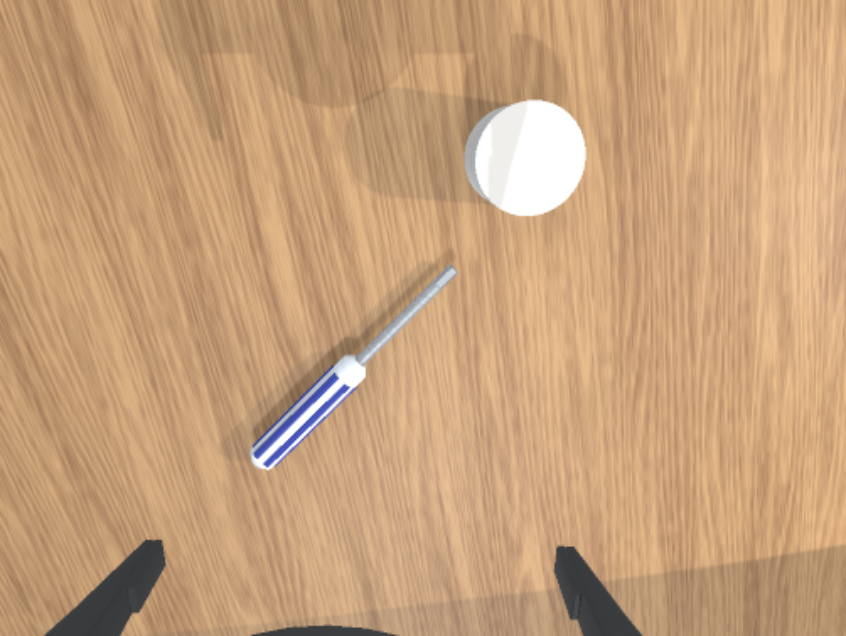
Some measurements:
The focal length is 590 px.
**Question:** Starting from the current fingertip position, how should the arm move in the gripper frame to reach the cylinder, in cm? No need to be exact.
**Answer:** right: 5; up: 9; forward: 10

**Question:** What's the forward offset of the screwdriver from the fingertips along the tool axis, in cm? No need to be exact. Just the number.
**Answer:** 12

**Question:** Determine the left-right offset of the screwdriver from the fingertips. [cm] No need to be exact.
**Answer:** left: 2

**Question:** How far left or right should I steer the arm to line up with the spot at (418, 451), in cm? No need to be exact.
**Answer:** right: 2

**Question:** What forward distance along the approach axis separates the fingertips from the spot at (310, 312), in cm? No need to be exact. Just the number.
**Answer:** 13

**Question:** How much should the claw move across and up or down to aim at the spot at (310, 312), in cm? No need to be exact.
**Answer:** left: 3; up: 2

